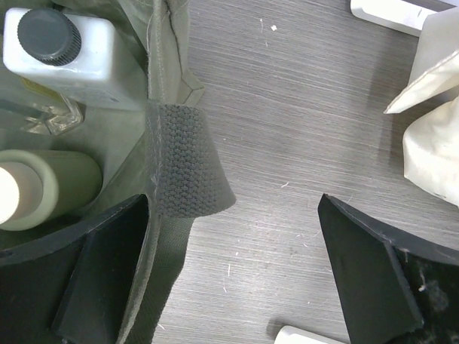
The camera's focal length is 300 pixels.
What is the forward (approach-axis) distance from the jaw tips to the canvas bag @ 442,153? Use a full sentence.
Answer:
The approach depth from the fingertips to the canvas bag @ 442,153 is about 142 millimetres.
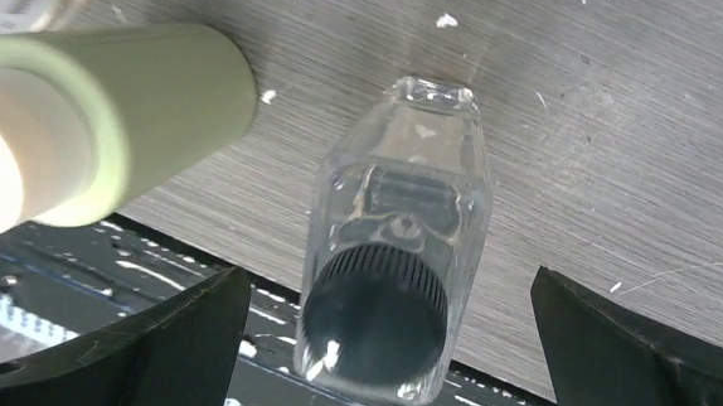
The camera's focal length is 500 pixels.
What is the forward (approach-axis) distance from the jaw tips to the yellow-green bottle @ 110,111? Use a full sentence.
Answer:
The approach depth from the fingertips to the yellow-green bottle @ 110,111 is about 52 millimetres.
